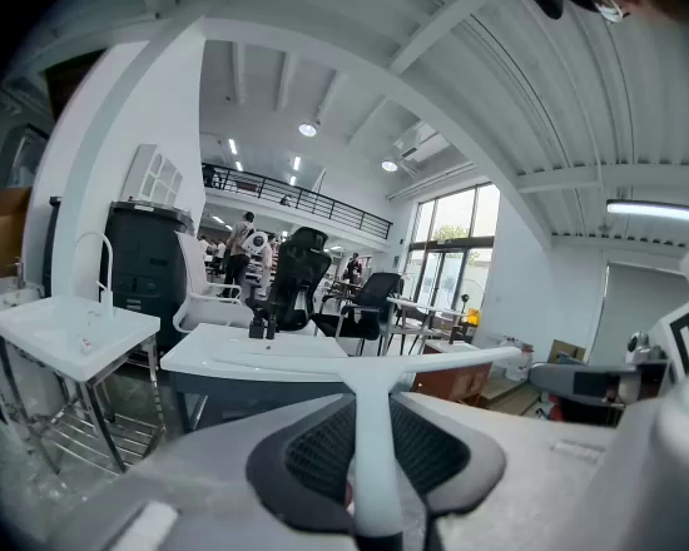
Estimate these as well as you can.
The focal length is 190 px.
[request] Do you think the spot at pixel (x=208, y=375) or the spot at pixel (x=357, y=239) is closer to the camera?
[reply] the spot at pixel (x=208, y=375)
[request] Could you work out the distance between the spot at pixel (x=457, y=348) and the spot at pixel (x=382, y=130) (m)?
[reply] approx. 6.2 meters
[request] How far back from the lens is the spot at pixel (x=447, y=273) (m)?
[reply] approx. 4.8 meters
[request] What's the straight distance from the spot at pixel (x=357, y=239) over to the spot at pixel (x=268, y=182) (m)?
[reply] approx. 3.7 meters
